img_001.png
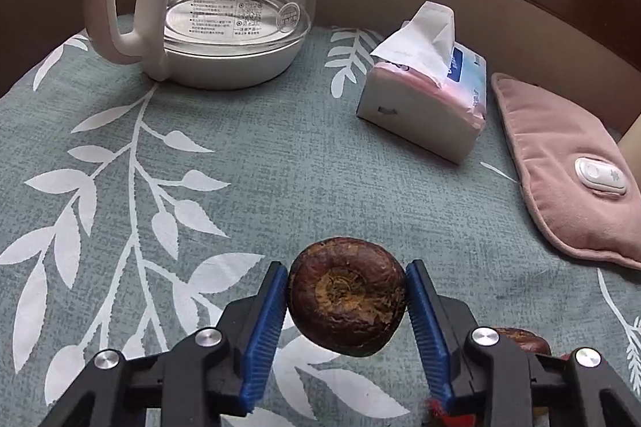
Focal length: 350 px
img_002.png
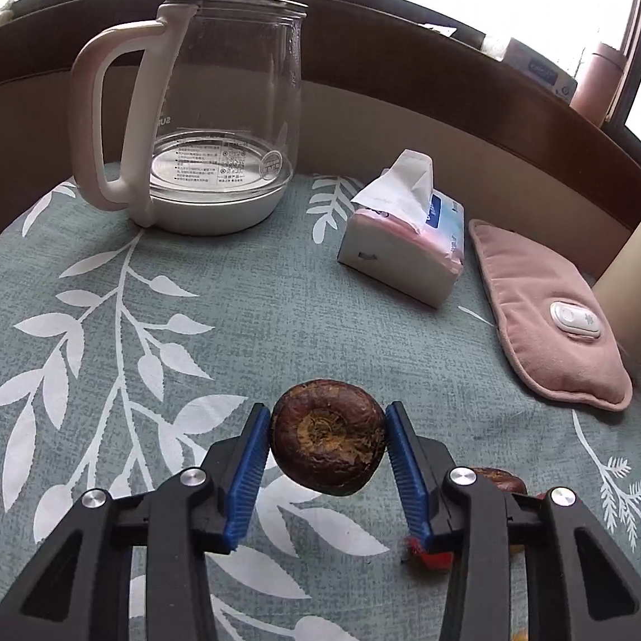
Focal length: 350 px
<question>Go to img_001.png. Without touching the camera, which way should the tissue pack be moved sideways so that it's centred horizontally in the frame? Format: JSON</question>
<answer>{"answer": "left"}</answer>
